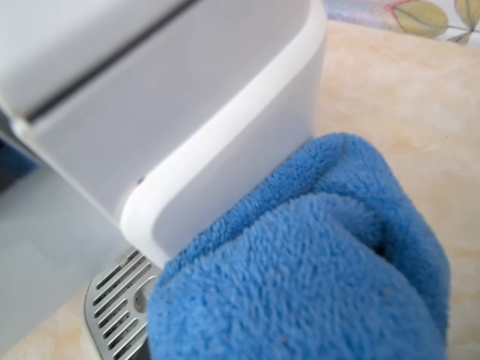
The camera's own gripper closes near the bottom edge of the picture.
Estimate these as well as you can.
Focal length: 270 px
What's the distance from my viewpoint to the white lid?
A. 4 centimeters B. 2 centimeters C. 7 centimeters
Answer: A
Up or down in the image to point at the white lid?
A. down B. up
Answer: B
